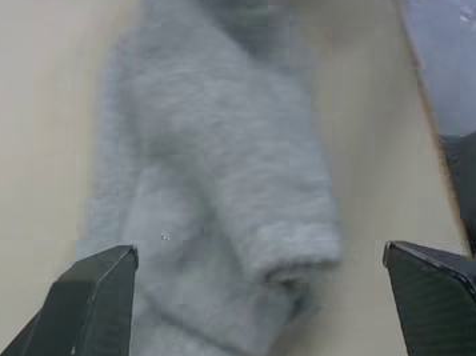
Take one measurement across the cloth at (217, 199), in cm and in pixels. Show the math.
Actual size ≈ 8.0 cm
Endpoints: (88, 224), (329, 178)
Size in pixels = √((329 - 88)² + (224 - 178)²) = 245 px
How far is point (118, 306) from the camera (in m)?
0.084
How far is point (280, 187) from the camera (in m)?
0.147
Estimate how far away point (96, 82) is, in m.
0.210
